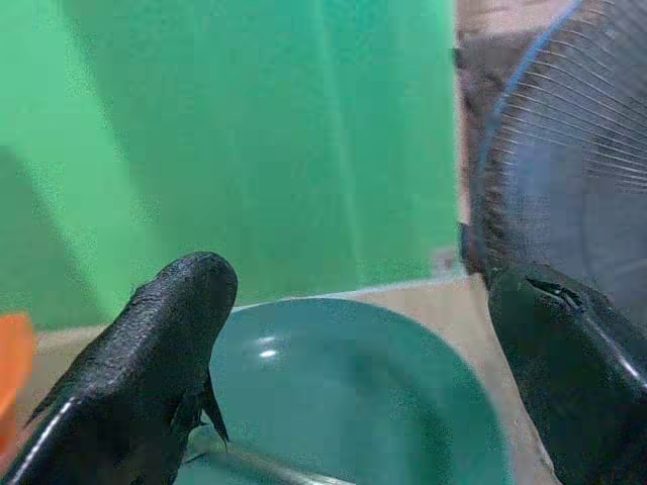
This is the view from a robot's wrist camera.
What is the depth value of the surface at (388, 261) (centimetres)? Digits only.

32

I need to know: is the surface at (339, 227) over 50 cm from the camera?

Nope

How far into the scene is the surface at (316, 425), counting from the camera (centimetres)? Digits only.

21

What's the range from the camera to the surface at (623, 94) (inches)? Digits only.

14

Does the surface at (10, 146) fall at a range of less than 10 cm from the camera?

Nope

